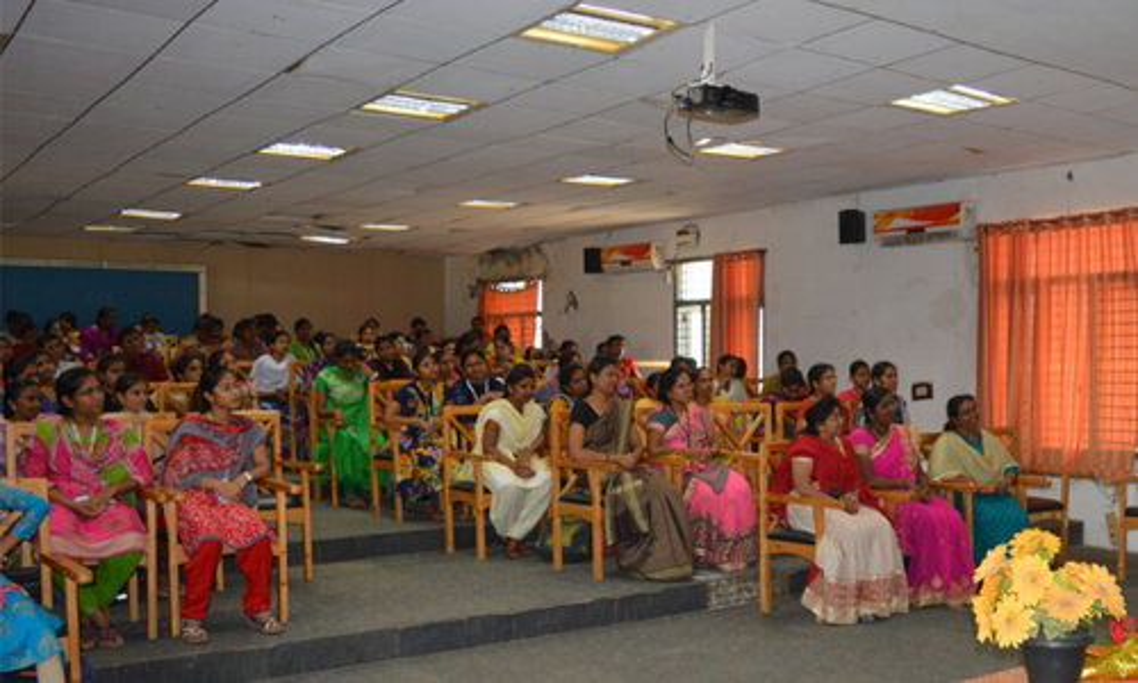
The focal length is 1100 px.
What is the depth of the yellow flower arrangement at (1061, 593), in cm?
213.5
